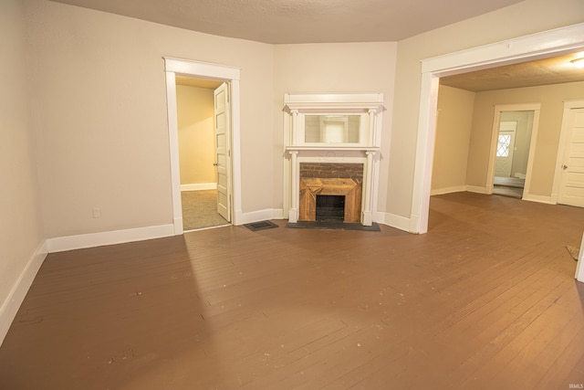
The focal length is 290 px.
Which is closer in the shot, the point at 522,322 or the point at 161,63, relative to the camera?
the point at 522,322

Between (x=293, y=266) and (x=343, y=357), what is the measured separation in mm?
1353

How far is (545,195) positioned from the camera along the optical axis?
6.69m

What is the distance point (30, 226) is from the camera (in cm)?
275

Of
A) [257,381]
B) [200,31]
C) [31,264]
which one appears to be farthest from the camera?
[200,31]

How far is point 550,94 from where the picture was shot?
6527 mm

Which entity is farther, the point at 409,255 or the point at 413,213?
the point at 413,213

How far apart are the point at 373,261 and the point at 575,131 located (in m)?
6.39

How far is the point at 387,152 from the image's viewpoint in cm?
455

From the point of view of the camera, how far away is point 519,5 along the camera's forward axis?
297 cm

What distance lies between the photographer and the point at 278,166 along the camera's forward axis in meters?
4.75

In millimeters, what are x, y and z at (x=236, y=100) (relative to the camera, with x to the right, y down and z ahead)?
(-819, -1407, 4289)

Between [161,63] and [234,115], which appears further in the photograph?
[234,115]

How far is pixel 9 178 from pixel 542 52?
4.90m

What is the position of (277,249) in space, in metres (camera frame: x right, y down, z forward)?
(-0.17, 0.67, 3.52)

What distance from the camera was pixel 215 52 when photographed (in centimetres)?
403

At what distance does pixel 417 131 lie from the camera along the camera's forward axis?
412 cm

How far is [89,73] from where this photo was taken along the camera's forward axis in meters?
3.29

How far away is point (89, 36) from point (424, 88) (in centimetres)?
416

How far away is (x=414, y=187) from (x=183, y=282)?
3321mm

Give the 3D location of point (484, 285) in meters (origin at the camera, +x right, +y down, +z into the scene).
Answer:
(1.78, 0.84, 2.68)

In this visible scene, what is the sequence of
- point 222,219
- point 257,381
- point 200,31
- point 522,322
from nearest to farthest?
point 257,381, point 522,322, point 200,31, point 222,219

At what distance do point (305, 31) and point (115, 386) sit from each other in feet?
13.5
